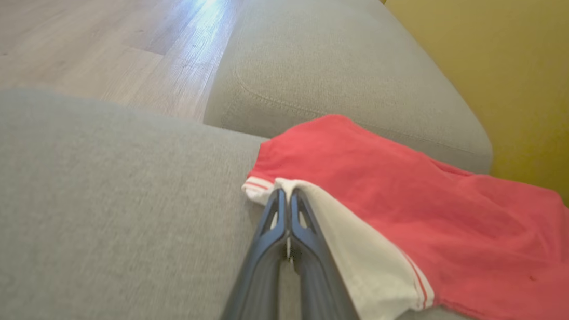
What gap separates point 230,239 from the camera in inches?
6.84

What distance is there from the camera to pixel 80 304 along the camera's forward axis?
12.7 centimetres

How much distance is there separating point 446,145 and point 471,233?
10.47 inches

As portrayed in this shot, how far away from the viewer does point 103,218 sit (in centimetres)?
16.3

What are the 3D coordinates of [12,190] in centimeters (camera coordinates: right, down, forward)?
(-18.3, 2.0, 16.2)

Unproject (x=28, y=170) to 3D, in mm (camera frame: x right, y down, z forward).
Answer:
(-184, 7, 175)

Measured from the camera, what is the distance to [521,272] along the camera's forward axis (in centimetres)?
20.8

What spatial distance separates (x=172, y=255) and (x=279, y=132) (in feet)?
0.89

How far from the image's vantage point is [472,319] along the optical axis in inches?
6.79

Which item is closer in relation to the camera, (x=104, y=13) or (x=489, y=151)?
(x=489, y=151)

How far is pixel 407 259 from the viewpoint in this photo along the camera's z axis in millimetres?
165

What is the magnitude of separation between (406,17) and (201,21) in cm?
96.5

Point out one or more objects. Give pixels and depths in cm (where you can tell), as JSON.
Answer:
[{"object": "white sleeve", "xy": [365, 256]}, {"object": "garment", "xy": [396, 183], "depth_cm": 22.4}]

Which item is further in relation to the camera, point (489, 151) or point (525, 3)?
point (525, 3)

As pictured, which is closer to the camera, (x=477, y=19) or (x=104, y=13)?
(x=477, y=19)

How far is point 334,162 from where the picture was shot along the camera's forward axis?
0.22 metres

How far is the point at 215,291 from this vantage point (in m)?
0.15

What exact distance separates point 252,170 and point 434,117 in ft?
1.30
